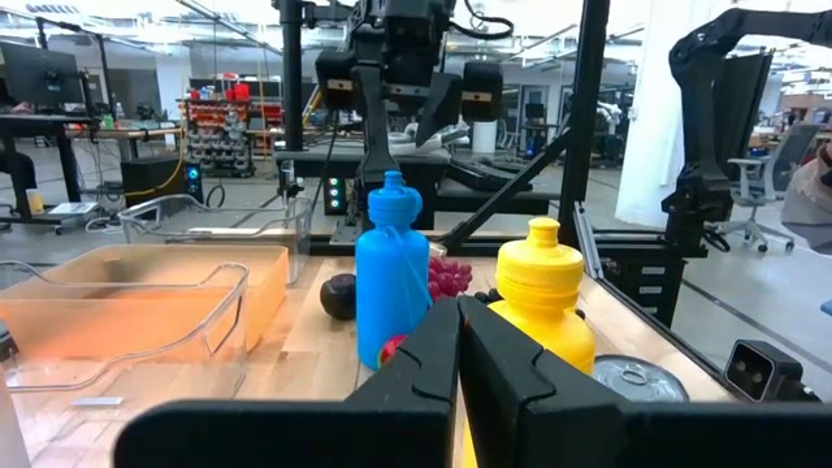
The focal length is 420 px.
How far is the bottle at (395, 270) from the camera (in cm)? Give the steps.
Actual span: about 6.8 cm
Edges: (356, 271), (428, 270)
Span in the image = sqrt((428 - 356)^2 + (271 - 270)^2) = 72 px
Depth = focal length * actual span / span in the image = 420 * 6.8 / 72 = 39.7 cm
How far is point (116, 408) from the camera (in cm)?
36.4
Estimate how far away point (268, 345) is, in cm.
47.2
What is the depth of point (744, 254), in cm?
359.3
